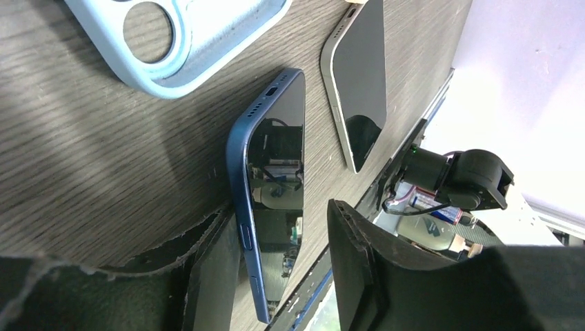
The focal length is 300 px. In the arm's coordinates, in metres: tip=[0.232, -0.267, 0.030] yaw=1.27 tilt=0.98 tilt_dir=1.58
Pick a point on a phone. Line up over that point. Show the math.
Phone: at (265, 151)
Spot straight below the gripper: (285, 202)
Offset right in the picture: about -0.011 m
Offset up in the picture: about 0.036 m
Picture right, in the arm's axes = (cos(yaw), sin(yaw)) = (cos(1.27), sin(1.27)) = (0.296, 0.955)
Picture up, in the arm's axes = (-sin(yaw), cos(yaw)) = (-0.955, 0.296)
Move = offset right * picture right + offset up * picture up = -0.011 * (0.296, 0.955) + 0.036 * (-0.955, 0.296) = (-0.038, 0.000) m
Target = tip + move = (0.232, -0.267) + (-0.038, 0.000) = (0.194, -0.267) m
Length of the move = sqrt((-0.038)^2 + 0.000^2) = 0.038 m
Lined up before the move (within 0.02 m)? 0.038 >= 0.02, so no
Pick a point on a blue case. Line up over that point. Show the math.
Blue case: at (230, 22)
Spot straight below the gripper: (285, 202)
Offset right in the picture: about -0.008 m
Offset up in the picture: about 0.082 m
Picture right, in the arm's axes = (cos(yaw), sin(yaw)) = (cos(1.27), sin(1.27)) = (0.296, 0.955)
Picture up, in the arm's axes = (-sin(yaw), cos(yaw)) = (-0.955, 0.296)
Move = offset right * picture right + offset up * picture up = -0.008 * (0.296, 0.955) + 0.082 * (-0.955, 0.296) = (-0.081, 0.017) m
Target = tip + move = (0.232, -0.267) + (-0.081, 0.017) = (0.151, -0.250) m
Length of the move = sqrt((-0.081)^2 + 0.017^2) = 0.083 m
Lined up before the move (within 0.02 m)? 0.083 >= 0.02, so no
